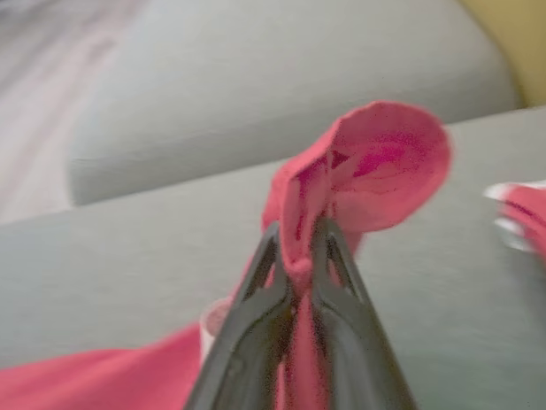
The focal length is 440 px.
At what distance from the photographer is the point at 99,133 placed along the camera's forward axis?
0.53m

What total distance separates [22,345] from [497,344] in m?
0.26

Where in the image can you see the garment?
(376,164)

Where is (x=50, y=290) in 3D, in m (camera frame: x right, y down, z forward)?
(-0.148, 0.057, 0.298)

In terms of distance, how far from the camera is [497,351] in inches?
7.47

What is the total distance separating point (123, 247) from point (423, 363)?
217mm

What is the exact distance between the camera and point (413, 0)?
0.56 metres

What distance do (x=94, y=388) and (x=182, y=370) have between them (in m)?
0.04

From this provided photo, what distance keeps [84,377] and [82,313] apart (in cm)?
7.8

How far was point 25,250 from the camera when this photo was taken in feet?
1.14

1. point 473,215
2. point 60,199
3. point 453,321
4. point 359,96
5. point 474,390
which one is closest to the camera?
point 474,390

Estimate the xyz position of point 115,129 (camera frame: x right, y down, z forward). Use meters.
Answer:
(-0.186, -0.089, 0.524)

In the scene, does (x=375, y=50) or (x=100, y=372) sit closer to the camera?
(x=100, y=372)

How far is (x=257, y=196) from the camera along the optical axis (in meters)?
0.33

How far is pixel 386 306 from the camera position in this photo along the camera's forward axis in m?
0.22

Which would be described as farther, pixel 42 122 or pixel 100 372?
pixel 42 122

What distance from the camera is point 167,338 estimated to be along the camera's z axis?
20.9 cm

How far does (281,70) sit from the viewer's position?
501mm
